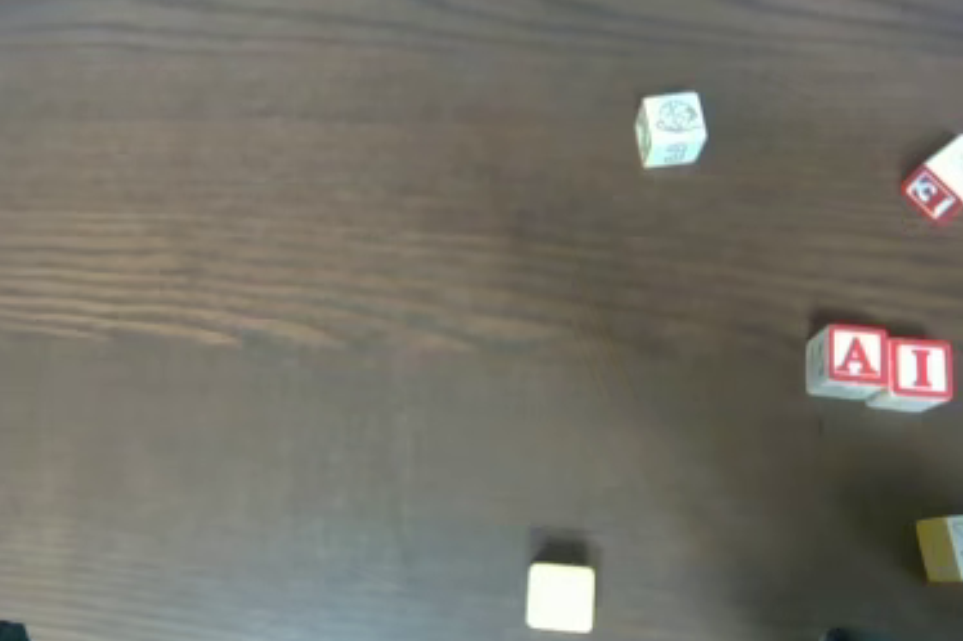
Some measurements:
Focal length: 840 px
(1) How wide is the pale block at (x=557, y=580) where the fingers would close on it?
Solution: 3.0 cm
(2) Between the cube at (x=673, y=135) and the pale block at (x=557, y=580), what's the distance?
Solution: 24.6 cm
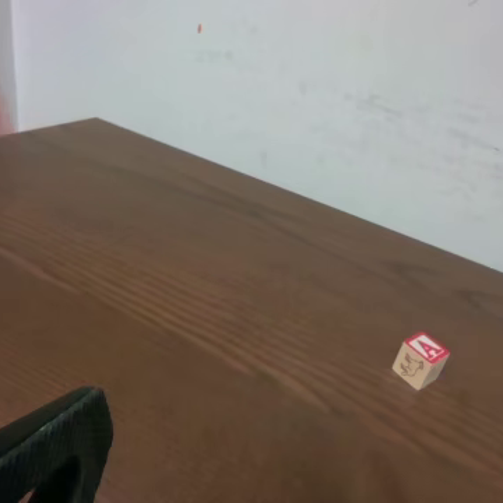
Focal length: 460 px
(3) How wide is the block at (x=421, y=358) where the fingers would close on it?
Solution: 3.8 cm
